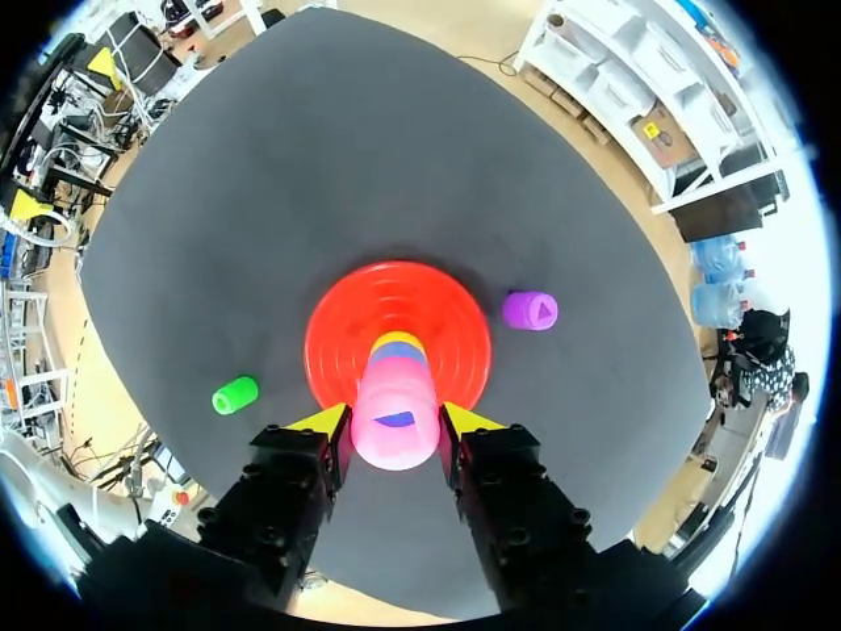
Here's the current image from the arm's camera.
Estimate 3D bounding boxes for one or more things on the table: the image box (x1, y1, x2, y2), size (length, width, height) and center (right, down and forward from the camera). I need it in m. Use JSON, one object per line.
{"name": "purple cup", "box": [502, 292, 558, 331], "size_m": [0.032, 0.031, 0.054], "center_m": [0.096, -0.003, 0.239]}

